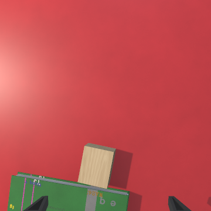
How far away does the block near (96, 165) sit from the point where this was shot (inches)? 11.5
Pixel (61, 108) — depth (inches)? 12.6
From where this photo was taken, how far away is pixel (102, 132) (inches)? 12.3
Estimate how far pixel (107, 33) lies from the block near (96, 165) in the physical scene. (in inches) 5.8
what is distance between pixel (30, 34) and pixel (61, 108)
(in inches) 3.7
